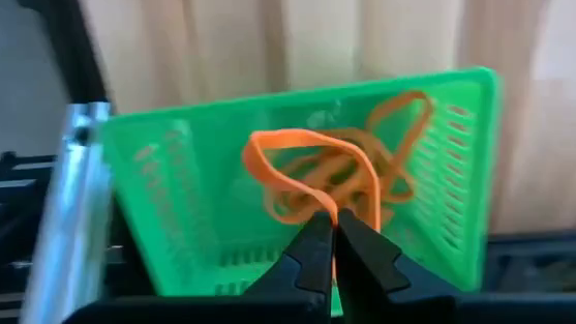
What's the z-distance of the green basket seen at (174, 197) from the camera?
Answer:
170 mm.
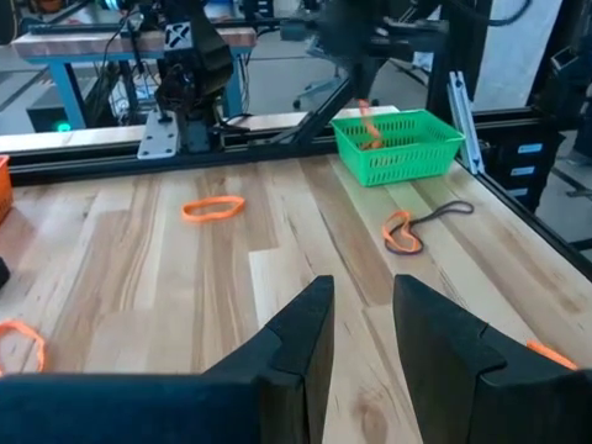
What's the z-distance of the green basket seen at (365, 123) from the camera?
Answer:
574 mm.
